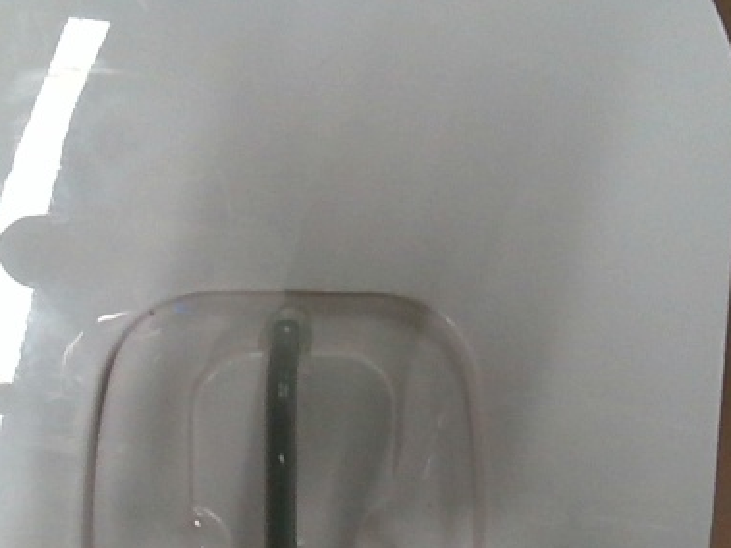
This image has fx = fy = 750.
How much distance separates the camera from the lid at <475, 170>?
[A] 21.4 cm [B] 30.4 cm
A
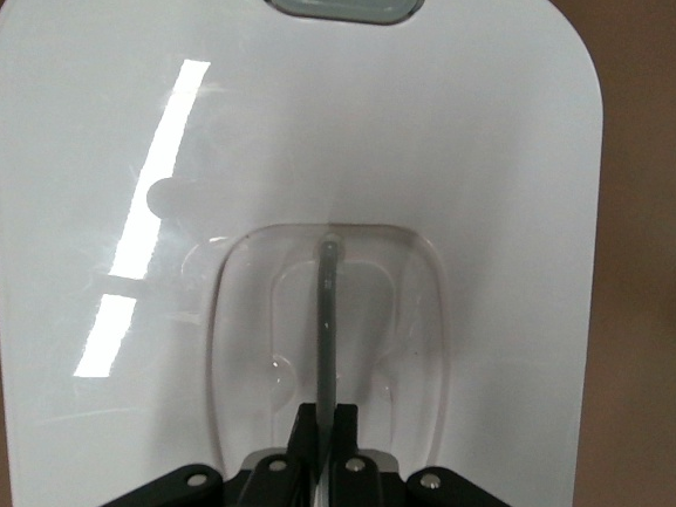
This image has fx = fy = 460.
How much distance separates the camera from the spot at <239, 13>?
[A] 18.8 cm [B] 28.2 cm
A
